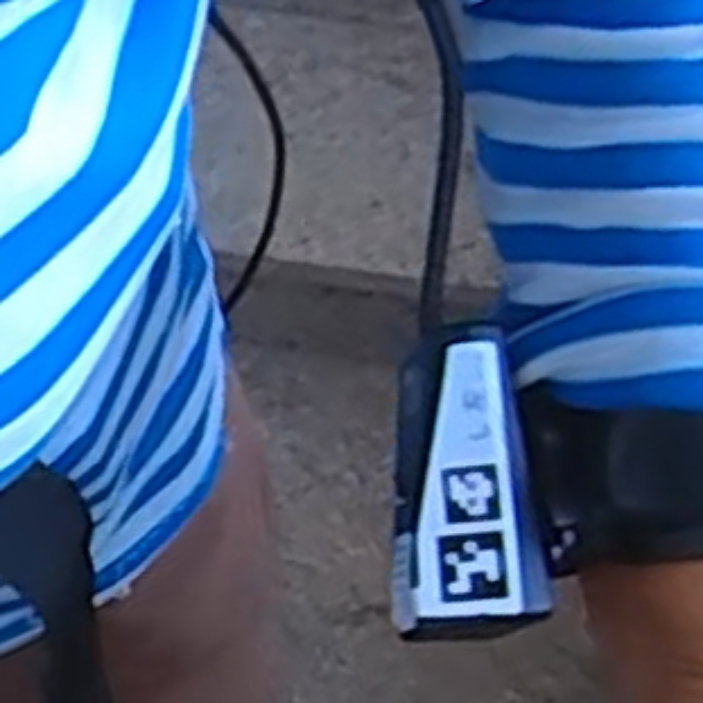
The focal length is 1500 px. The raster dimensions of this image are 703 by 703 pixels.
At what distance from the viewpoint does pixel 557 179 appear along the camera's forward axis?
35.1cm

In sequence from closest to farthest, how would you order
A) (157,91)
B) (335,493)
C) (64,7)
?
(64,7)
(157,91)
(335,493)

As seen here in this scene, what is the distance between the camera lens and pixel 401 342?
139.0 centimetres

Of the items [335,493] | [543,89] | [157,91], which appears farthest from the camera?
[335,493]

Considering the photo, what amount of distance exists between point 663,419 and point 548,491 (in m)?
0.037

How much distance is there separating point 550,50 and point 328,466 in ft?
3.378

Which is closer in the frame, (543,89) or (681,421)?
(681,421)

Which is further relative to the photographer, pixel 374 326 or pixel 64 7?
pixel 374 326

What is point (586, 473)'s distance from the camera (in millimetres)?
337

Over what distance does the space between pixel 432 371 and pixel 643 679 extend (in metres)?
0.083

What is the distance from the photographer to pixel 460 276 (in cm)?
125.7

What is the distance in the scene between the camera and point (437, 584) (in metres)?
0.328

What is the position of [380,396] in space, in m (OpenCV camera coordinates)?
(0.027, 0.042, 1.374)

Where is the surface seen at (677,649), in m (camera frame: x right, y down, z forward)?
(0.070, 0.064, 0.320)

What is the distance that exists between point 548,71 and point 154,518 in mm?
225

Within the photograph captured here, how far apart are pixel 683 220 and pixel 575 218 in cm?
2.6

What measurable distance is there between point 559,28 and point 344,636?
95.9 centimetres

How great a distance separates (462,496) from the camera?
13.11 inches

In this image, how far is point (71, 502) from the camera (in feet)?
1.248

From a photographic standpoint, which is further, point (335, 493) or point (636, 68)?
point (335, 493)

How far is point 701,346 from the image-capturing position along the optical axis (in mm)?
316

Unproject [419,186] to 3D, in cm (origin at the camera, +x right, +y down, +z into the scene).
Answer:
(5.5, -13.4, 125.4)

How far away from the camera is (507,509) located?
1.084ft
